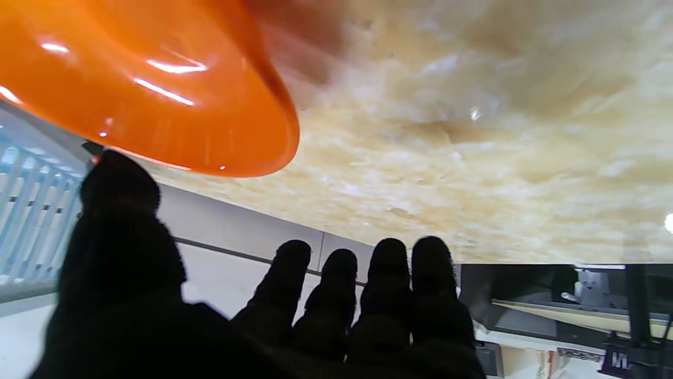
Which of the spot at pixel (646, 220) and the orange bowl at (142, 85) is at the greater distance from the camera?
spot at pixel (646, 220)
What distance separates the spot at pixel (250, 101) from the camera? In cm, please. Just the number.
17.4
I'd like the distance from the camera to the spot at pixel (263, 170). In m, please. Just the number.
0.180
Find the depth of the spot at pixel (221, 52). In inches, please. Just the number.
6.3
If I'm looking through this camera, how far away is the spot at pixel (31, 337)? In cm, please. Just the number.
43.4
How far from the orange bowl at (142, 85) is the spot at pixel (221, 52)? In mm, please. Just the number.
62
